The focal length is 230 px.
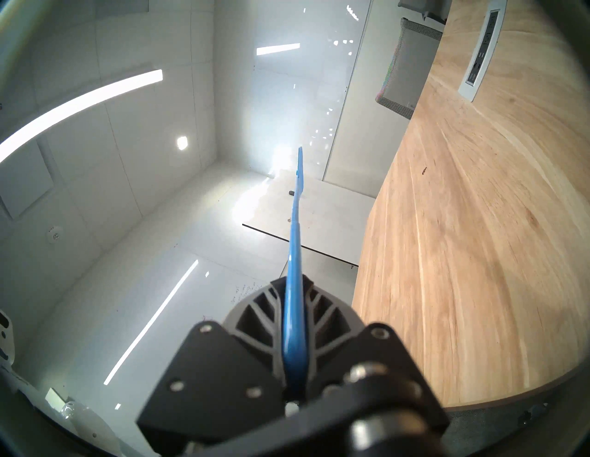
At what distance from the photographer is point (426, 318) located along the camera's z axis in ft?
1.078

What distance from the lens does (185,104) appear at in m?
2.581

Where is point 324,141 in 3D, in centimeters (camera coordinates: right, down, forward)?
(43.3, -108.7, 294.6)

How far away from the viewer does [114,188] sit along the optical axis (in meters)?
2.085

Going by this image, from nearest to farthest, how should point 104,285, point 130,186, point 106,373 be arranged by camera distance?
1. point 106,373
2. point 104,285
3. point 130,186

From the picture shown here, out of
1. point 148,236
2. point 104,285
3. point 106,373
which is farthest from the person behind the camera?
point 148,236

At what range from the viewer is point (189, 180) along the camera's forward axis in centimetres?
319.0

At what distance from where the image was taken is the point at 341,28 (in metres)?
2.073

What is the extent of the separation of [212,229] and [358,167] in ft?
6.789

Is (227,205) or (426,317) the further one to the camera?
(227,205)

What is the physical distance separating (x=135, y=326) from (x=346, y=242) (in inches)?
86.62

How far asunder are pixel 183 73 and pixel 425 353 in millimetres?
3153

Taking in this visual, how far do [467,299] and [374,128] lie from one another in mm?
2800

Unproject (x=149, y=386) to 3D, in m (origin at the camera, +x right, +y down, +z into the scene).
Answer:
(-1.117, 1.285, 1.483)

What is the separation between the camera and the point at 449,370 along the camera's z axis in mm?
226

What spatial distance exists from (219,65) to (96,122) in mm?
1766

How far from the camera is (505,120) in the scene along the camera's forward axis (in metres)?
0.261

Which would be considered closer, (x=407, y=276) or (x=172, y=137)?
(x=407, y=276)

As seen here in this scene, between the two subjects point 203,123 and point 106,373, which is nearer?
point 106,373

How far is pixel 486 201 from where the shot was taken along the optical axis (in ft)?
0.905

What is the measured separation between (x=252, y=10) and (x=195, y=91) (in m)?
1.179

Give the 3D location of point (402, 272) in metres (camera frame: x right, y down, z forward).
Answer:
(0.254, 0.113, 0.500)

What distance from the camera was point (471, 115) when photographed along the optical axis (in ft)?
1.245
